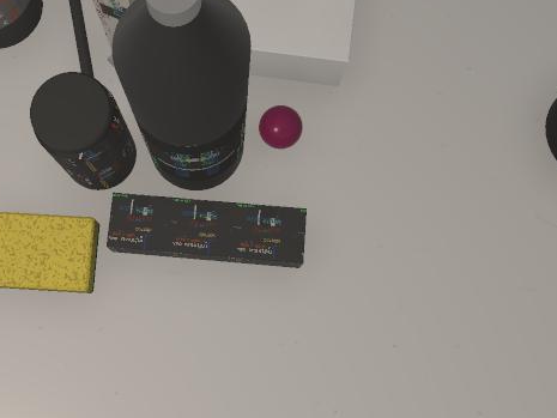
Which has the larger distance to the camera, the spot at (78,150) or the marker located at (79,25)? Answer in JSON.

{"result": "marker located at (79,25)"}

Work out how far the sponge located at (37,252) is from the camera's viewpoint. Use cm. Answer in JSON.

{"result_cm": 62.9}

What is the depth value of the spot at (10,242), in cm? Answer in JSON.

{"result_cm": 62.9}

